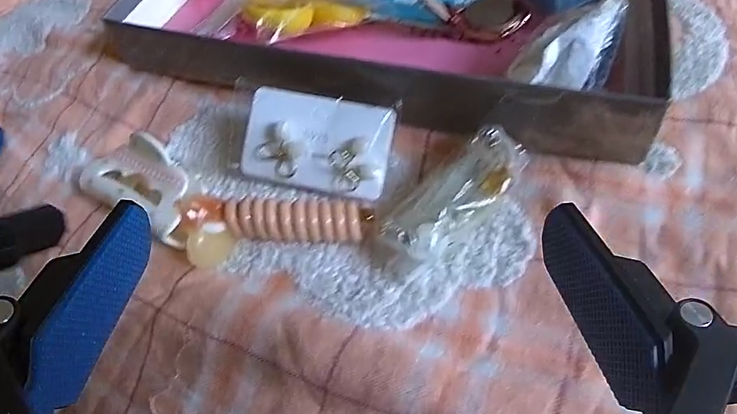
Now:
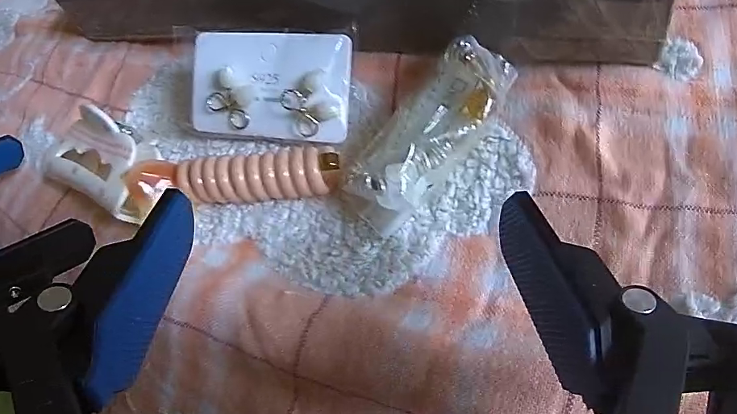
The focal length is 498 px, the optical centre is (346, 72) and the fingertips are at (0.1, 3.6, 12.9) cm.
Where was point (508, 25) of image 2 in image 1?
[527, 121]
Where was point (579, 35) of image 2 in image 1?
[583, 135]
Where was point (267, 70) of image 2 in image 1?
[318, 130]
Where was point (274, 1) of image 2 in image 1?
[329, 70]
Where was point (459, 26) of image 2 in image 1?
[485, 116]
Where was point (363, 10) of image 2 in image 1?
[406, 90]
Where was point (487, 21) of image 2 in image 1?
[510, 115]
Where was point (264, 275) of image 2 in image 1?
[299, 304]
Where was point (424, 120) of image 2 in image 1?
[453, 191]
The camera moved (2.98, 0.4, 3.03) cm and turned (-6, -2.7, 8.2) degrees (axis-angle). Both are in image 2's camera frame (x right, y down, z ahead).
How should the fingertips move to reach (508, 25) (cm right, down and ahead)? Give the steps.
Same point in image 1: (527, 121)
Lens distortion: too large to triangulate
Depth ≈ 15.7 cm
Right of the camera ≈ 5.3 cm
Down from the camera ≈ -1.5 cm
From the fingertips = (right, down, depth) - fingertips = (5.3, -1.5, 15.7) - (0.1, 3.6, 12.9) = (5.2, -5.1, 2.8) cm
Between the fingers? no
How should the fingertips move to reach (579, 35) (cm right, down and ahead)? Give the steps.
Same point in image 1: (583, 135)
Lens distortion: too large to triangulate
Depth ≈ 15.0 cm
Right of the camera ≈ 7.6 cm
Down from the camera ≈ -1.2 cm
From the fingertips = (right, down, depth) - fingertips = (7.6, -1.2, 15.0) - (0.1, 3.6, 12.9) = (7.5, -4.8, 2.1) cm
Between the fingers? no
